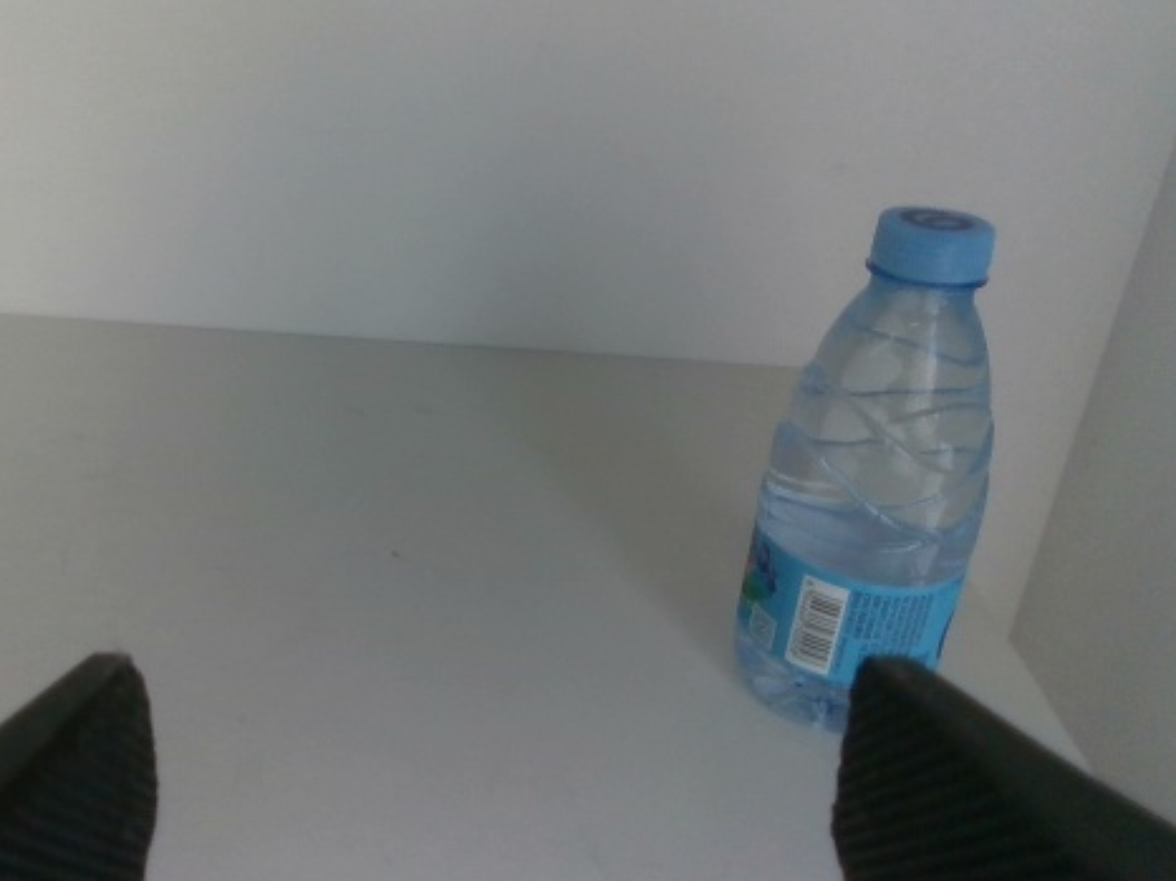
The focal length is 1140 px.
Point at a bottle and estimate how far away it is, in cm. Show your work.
Position in the image: (874, 493)
Edge pixels: (815, 723), (943, 211)
Size in pixels = sqrt((943 - 815)^2 + (723 - 211)^2) = 528 px
True size: about 16.3 cm
Distance = focal length * true size / size in pixels = 1140 * 16.3 / 528 = 35.2 cm
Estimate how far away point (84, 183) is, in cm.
60.8
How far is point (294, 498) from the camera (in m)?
0.49
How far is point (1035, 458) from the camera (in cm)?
67.1
